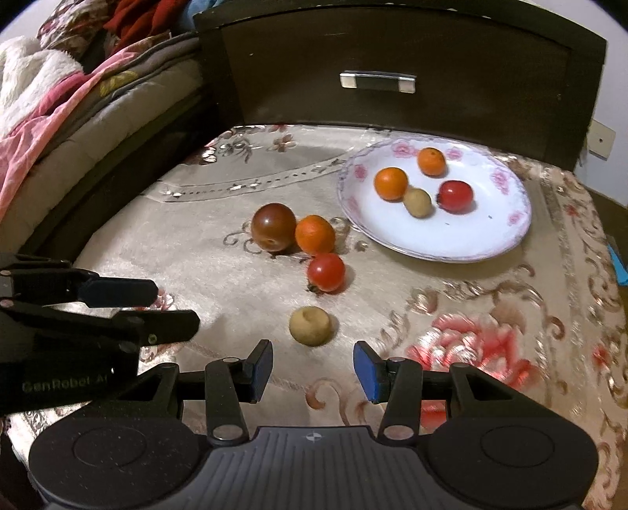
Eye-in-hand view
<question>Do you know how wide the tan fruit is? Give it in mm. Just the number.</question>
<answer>29</answer>
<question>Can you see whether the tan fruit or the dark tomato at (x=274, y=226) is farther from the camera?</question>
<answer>dark tomato</answer>
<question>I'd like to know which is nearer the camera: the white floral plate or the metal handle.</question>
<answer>white floral plate</answer>
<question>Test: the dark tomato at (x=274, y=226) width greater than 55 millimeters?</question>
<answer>nope</answer>
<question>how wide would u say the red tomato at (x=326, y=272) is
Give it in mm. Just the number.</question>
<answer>29</answer>
